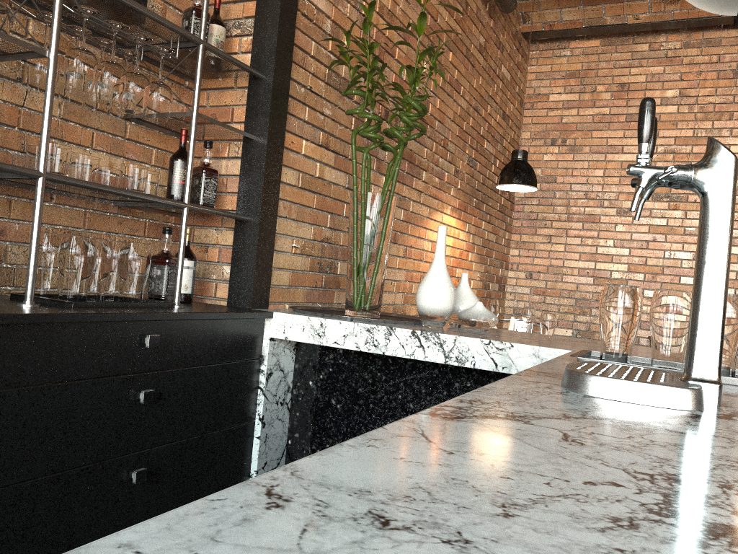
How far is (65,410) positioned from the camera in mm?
1703

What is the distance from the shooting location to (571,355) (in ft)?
5.28

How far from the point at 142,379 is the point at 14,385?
419 millimetres

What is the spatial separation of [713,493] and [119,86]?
1918mm

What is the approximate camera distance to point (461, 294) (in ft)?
8.54

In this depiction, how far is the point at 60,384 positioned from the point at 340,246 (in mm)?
1719

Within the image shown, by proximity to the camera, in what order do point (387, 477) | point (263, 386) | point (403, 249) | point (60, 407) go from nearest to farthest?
point (387, 477)
point (60, 407)
point (263, 386)
point (403, 249)

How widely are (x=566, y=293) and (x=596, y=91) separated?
1.92 m

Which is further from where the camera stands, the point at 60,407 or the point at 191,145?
the point at 191,145

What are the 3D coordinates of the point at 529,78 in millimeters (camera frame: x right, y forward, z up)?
(1578, 6290, 1954)

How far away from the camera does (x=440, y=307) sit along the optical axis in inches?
95.6

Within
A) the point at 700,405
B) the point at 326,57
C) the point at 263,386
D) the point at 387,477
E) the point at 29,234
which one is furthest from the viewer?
the point at 326,57

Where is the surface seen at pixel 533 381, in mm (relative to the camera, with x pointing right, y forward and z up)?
(309, 1199, -195)

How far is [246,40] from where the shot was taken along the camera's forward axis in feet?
8.59

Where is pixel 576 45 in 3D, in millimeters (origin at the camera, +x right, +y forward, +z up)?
(1986, 6103, 2213)

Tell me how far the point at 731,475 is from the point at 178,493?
6.13ft

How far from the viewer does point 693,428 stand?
871 mm

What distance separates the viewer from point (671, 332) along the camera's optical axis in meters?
1.61

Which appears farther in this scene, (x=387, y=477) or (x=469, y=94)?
(x=469, y=94)

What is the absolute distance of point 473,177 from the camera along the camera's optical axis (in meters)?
5.05

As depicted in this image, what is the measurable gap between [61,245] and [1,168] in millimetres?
328

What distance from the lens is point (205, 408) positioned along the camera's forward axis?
222 cm

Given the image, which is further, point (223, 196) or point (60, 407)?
point (223, 196)
